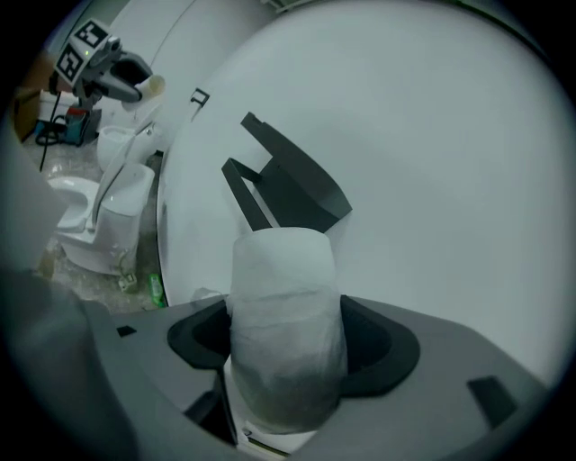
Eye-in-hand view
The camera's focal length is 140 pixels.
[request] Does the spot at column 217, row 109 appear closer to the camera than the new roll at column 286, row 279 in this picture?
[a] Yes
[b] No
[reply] b
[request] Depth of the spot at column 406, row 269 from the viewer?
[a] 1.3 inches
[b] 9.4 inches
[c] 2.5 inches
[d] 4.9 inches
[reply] d
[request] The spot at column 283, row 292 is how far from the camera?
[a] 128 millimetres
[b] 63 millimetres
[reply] b
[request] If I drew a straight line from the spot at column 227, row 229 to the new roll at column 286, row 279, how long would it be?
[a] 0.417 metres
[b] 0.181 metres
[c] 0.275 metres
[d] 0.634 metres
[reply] c
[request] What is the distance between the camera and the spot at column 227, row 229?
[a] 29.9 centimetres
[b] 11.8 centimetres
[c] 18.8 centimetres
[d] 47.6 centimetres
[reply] a
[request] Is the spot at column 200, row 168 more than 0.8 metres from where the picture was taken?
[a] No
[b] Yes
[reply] a
